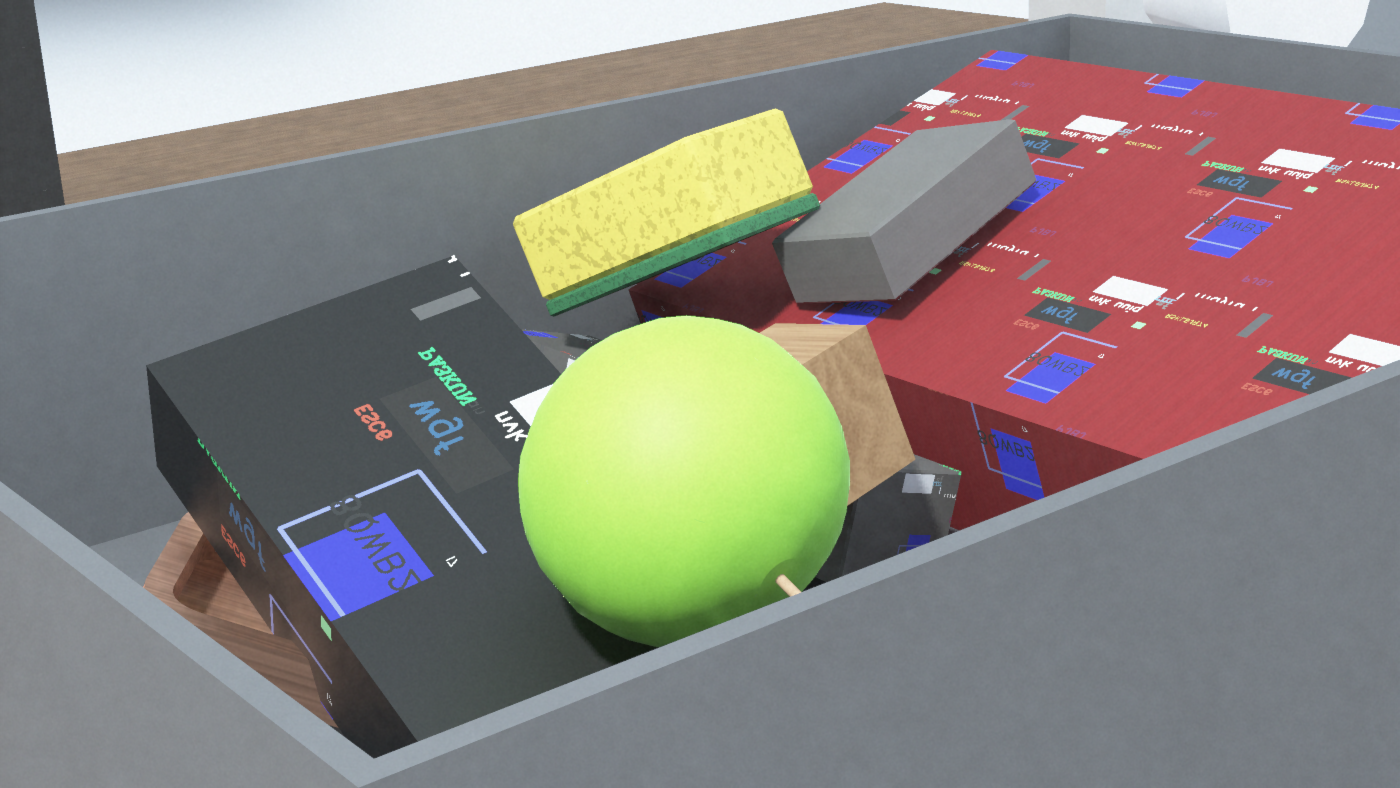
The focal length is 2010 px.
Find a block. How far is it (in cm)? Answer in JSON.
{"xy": [905, 213], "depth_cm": 67.2}
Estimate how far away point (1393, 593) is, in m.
0.469
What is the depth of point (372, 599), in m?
0.474
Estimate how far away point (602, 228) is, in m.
0.690
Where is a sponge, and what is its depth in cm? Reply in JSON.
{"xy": [666, 210], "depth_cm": 67.1}
